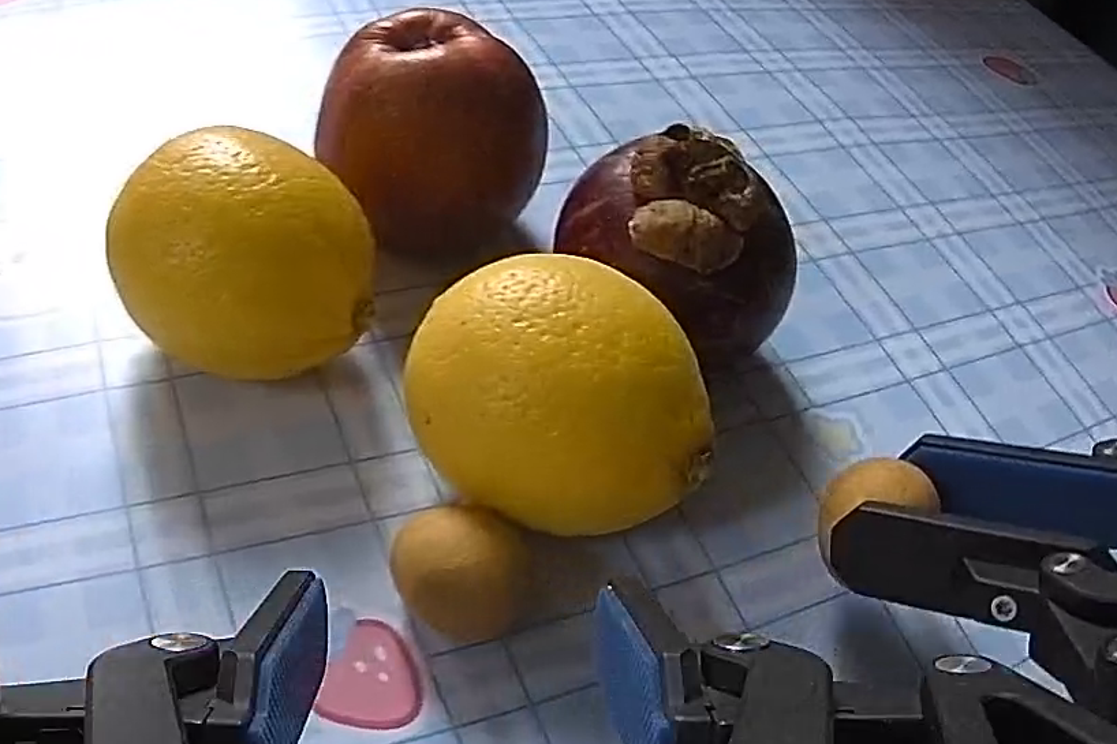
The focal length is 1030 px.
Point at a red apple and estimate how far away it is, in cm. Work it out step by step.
Location: (434, 111)
Opposite edges: (361, 28), (506, 225)
Span in the image = sqrt((506 - 361)^2 + (225 - 28)^2) = 245 px
True span ≈ 5.8 cm
Distance = focal length * true span / span in the image = 1030 * 5.8 / 245 = 24.4 cm
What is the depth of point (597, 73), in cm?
33.0
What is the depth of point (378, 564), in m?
0.192
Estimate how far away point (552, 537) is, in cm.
20.0
